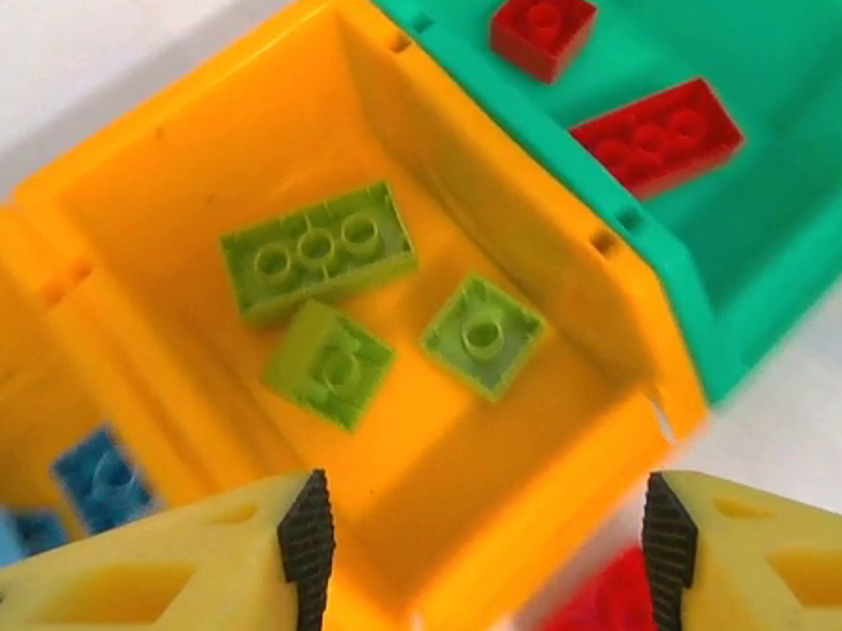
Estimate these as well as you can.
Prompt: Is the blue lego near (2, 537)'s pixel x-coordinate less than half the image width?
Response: yes

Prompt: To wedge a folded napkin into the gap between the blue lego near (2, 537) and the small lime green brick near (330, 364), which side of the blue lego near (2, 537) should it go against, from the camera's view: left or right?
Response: right

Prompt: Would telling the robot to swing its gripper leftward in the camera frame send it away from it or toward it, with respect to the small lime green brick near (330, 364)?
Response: toward it

